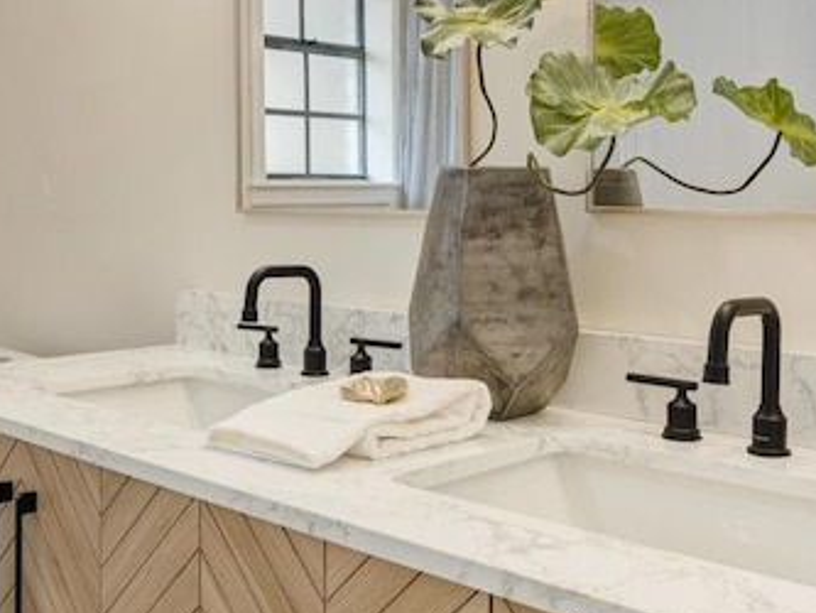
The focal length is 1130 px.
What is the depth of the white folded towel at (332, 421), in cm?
125.3
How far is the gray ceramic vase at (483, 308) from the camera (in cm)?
140.5
